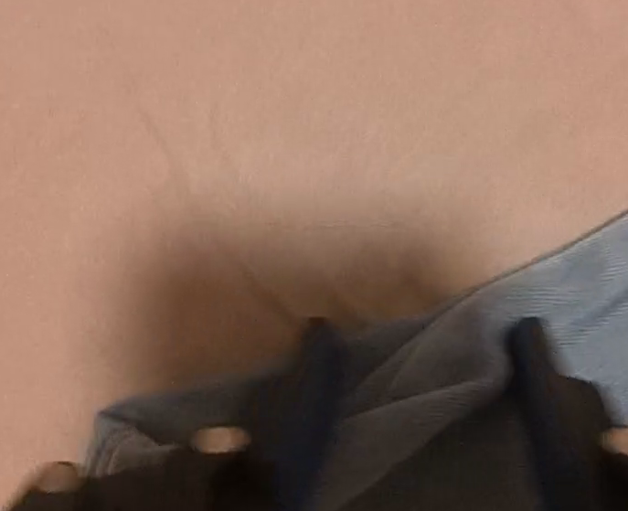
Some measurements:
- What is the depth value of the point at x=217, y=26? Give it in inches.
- 6.1 inches
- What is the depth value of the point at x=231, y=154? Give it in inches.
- 5.5 inches
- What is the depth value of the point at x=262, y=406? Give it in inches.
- 3.4 inches
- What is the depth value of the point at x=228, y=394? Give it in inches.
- 4.7 inches
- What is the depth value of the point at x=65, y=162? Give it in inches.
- 5.8 inches
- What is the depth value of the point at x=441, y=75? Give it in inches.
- 5.5 inches
